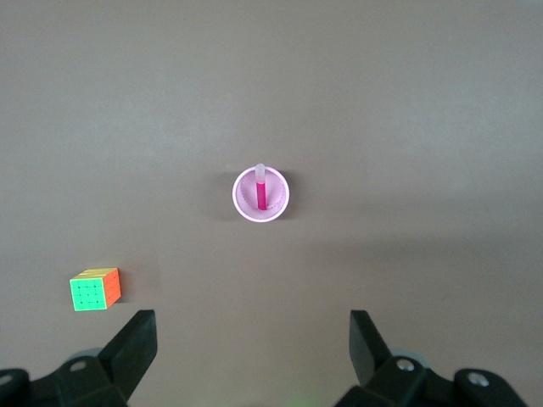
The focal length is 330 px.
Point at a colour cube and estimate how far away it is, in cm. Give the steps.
Location: (97, 287)
Endpoints: (93, 269), (97, 309)
Size in the image = √((97 − 93)² + (309 − 269)²) = 40 px
Actual size ≈ 7.4 cm
Distance from the camera = focal length × actual size / size in the image = 330 × 7.4 / 40 = 61.0 cm
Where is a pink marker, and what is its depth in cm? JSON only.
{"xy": [260, 170], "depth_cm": 50.8}
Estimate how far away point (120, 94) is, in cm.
59.0
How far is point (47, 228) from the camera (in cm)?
62.5
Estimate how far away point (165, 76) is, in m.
0.586
